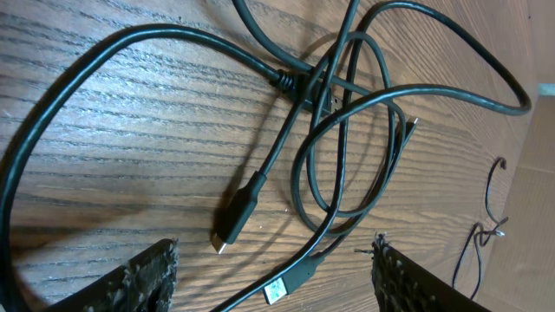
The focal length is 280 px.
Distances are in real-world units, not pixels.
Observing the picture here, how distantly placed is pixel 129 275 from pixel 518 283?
103.7 centimetres

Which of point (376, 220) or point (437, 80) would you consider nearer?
point (376, 220)

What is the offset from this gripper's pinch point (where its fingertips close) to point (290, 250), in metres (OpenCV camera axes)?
(0.008, 0.024, 0.079)

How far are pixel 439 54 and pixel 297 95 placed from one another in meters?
0.201

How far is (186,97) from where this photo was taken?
110 mm

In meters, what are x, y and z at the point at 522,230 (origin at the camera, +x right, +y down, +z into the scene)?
(0.688, 0.207, 0.784)

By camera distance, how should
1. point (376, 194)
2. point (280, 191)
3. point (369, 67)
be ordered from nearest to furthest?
point (280, 191)
point (369, 67)
point (376, 194)

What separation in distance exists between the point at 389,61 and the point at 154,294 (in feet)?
0.675

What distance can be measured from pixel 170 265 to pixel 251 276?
0.073m

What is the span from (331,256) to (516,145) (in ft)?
2.529

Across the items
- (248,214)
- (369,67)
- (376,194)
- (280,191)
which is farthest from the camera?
(376,194)

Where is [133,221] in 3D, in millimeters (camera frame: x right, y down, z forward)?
(-55, 25, 106)

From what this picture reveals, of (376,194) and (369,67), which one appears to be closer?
(369,67)

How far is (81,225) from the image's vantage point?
3.74 inches

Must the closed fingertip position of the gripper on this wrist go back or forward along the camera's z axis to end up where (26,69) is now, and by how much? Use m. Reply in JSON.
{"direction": "back", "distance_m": 0.017}

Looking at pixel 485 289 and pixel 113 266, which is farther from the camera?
pixel 485 289

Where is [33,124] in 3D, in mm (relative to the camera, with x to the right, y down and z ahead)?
(-71, -9, 80)

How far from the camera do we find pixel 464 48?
310mm

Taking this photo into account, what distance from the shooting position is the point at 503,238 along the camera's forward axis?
80.3 cm

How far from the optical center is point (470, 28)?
309mm

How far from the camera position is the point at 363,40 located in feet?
0.565

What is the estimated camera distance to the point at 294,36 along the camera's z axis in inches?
5.55

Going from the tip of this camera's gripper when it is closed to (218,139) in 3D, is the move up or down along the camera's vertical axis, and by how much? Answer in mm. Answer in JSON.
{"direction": "up", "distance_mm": 41}

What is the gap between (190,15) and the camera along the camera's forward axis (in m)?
0.105

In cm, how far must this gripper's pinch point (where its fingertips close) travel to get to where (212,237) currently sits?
4.8

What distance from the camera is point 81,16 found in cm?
8.3

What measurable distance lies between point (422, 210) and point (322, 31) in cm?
26.2
